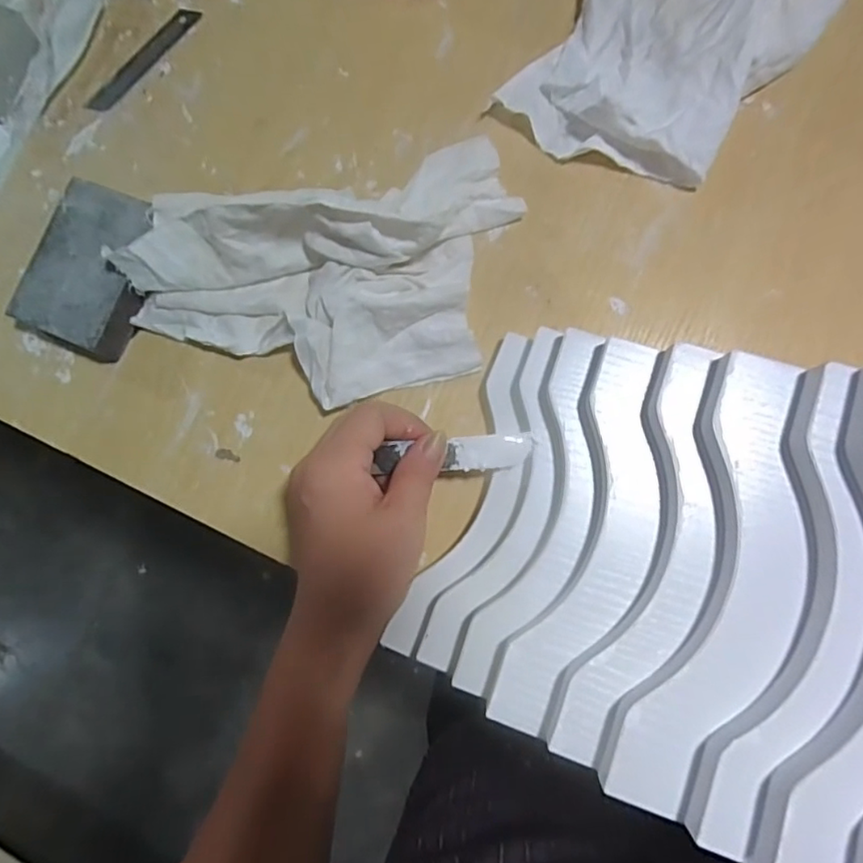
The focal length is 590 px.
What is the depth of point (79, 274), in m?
0.359
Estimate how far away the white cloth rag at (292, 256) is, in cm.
34.2
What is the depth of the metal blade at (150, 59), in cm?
40.6
